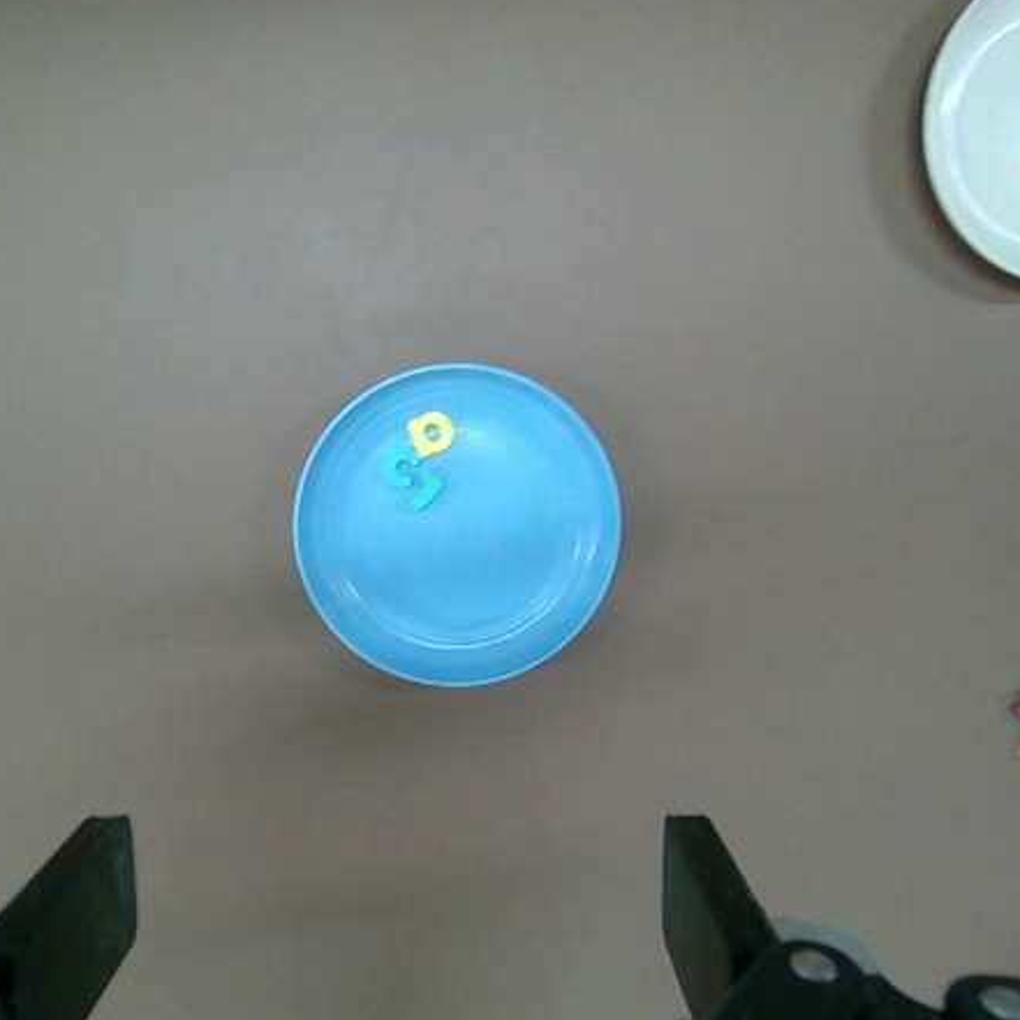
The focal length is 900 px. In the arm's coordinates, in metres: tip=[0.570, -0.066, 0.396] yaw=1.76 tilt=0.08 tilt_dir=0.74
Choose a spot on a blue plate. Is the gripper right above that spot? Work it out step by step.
Blue plate: at (459, 498)
Going straight down, the gripper lands at: (414, 496)
Gap right in the picture ≈ 0.028 m
Gap up in the picture ≈ -0.002 m
Picture right, in the arm's axes = (cos(yaw), sin(yaw)) = (cos(1.76), sin(1.76)) = (-0.188, 0.982)
Picture up, in the arm's axes = (-sin(yaw), cos(yaw)) = (-0.982, -0.188)
Move = gap right · picture right + gap up · picture up = 0.028 · (-0.188, 0.982) + (-0.002) · (-0.982, -0.188) = (-0.003, 0.028) m
Target = tip + move = (0.570, -0.066) + (-0.003, 0.028) = (0.567, -0.038) m
Length of the move = √((-0.003)² + 0.028²) = 0.028 m
Lined up (within 0.02 m)? 0.028 ≥ 0.02, so no
